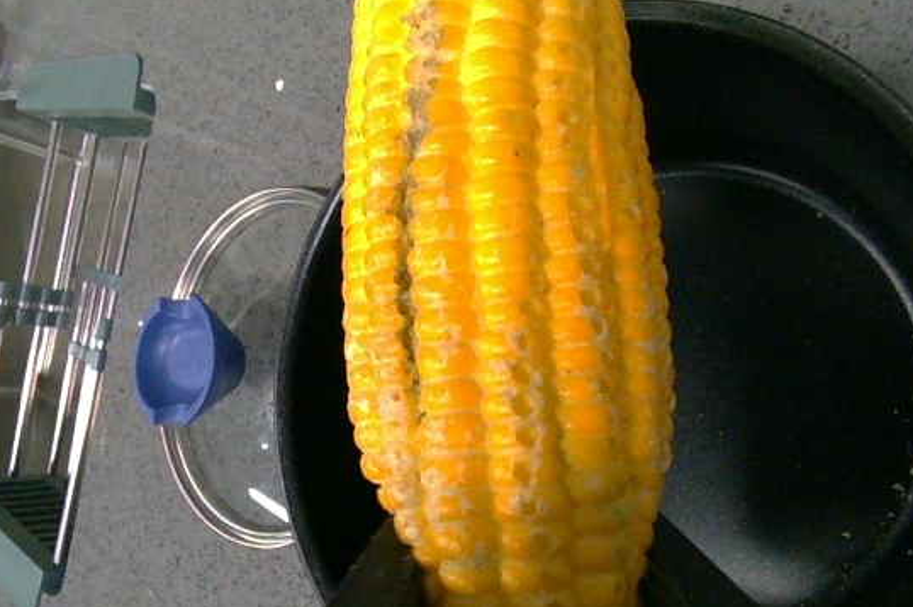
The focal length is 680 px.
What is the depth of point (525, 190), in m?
0.081
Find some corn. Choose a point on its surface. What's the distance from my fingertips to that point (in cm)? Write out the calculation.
Where the fingertips would meet: at (502, 505), depth ≈ 10.0 cm
Corn: at (498, 277), depth ≈ 7.9 cm
Forward = object depth − fingertip depth = 7.9 − 10.0 = -2.1 cm
Right of the fingertips ≈ -0.2 cm
Down from the fingertips ≈ -3.1 cm
Straight-line distance = √(forward² + right² + down²) = √((-2.1)² + (-0.2)² + (-3.1)²) = 3.7 cm
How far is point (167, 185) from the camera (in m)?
0.412
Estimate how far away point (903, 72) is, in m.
0.184
